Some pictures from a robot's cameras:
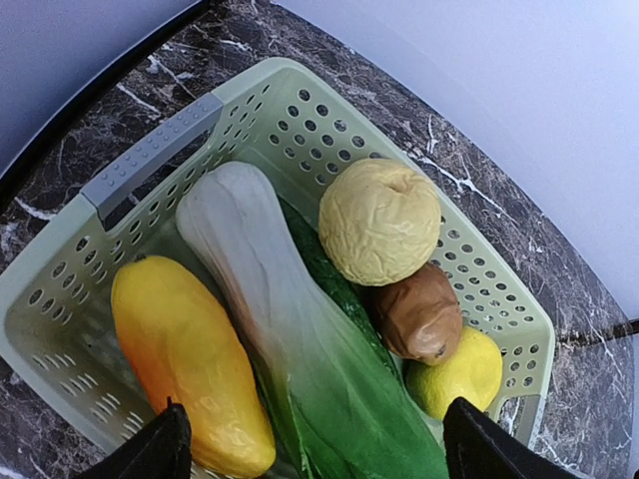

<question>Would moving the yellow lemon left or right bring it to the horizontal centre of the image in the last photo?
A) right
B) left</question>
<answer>B)</answer>
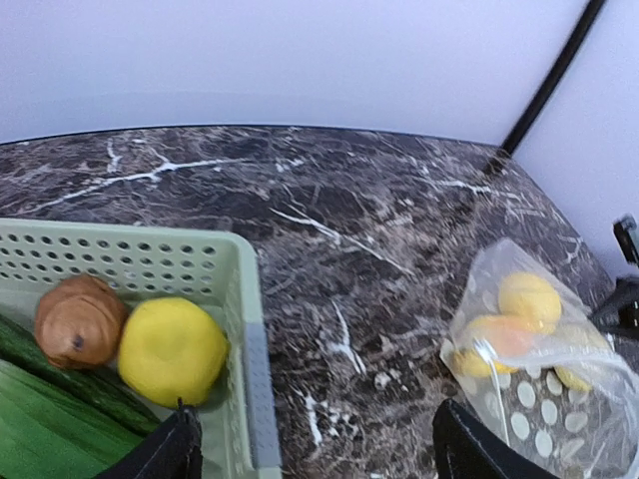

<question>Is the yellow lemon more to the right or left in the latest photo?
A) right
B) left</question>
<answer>B)</answer>
